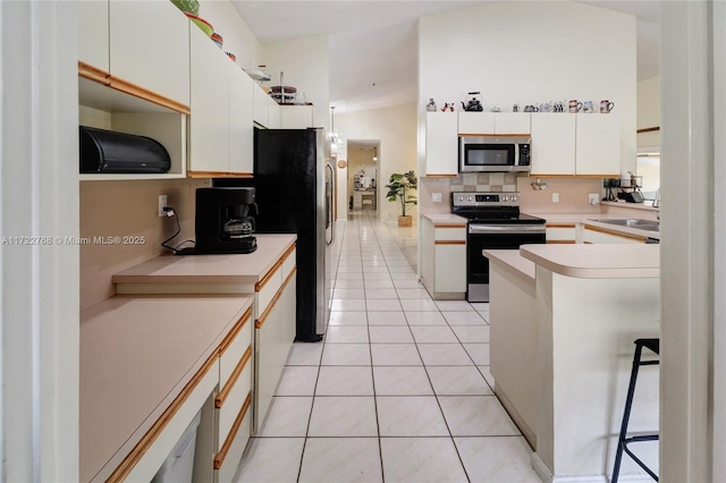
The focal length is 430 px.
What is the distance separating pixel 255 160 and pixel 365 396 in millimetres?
1887

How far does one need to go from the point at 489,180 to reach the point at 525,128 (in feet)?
2.29

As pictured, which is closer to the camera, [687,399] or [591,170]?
[687,399]

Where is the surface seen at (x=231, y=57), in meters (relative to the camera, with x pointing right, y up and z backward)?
(-0.85, 1.20, -2.80)

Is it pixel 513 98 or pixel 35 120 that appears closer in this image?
pixel 35 120

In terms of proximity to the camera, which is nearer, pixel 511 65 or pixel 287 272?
pixel 287 272

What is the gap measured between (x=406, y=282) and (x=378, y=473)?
368 cm

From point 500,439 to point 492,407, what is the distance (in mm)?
304

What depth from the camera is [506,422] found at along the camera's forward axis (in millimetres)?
2242

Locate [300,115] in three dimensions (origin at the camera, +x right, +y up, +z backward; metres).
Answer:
(-0.63, 1.27, -4.32)

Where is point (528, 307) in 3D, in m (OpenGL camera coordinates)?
(0.78, -0.31, -2.03)

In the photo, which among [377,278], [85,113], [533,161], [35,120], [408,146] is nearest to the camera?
[35,120]

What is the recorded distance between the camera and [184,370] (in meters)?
1.12

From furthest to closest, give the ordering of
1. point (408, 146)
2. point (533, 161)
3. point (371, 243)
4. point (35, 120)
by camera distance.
point (408, 146) → point (371, 243) → point (533, 161) → point (35, 120)

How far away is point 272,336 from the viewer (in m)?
2.30

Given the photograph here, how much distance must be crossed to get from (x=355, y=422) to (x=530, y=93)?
4.41 metres

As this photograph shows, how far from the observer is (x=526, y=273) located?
2.02m

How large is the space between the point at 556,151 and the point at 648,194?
126 inches

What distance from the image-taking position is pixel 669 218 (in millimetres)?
609

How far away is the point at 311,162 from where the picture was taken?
3262mm

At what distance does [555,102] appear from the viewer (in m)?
5.09

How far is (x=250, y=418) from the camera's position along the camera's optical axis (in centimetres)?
192

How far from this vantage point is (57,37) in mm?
471
